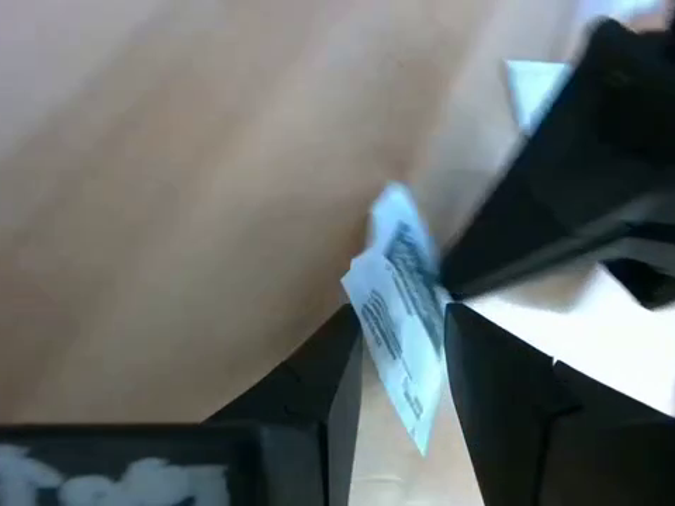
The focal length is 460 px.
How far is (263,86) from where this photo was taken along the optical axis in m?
0.100

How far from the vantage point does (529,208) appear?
117 millimetres

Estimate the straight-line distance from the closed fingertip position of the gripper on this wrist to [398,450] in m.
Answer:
0.031

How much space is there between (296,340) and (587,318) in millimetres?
140

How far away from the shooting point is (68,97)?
78 millimetres

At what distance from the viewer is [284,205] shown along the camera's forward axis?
100mm

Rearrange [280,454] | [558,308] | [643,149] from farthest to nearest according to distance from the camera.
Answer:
[558,308], [643,149], [280,454]

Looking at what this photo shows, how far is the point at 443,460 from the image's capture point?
4.80 inches

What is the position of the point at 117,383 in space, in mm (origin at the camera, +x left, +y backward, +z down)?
(36, -78, 21)

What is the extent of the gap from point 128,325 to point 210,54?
55 mm

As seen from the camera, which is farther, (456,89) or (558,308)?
(558,308)

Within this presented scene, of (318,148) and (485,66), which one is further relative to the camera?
(485,66)

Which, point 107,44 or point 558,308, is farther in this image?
point 558,308

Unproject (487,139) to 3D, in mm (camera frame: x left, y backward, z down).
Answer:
(-50, -149, -38)

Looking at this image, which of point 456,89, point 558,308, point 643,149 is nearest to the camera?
point 643,149

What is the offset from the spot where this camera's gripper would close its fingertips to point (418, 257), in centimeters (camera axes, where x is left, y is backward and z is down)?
(-0.3, -1.2, -1.7)

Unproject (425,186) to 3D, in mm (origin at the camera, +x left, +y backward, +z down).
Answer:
(-25, -128, -19)

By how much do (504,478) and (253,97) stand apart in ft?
0.283

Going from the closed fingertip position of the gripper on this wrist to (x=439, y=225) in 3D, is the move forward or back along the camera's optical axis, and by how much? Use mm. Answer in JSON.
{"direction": "forward", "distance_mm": 22}

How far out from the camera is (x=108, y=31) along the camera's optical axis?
8.2cm

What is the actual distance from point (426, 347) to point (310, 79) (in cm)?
7.3

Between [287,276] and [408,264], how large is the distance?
0.034m

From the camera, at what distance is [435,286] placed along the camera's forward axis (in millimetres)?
124

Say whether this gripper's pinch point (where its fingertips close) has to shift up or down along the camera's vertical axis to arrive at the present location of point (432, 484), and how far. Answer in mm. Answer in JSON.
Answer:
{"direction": "down", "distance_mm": 43}

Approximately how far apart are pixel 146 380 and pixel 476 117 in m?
0.122

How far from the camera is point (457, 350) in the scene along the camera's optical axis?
92mm

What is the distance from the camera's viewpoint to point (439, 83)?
137 mm
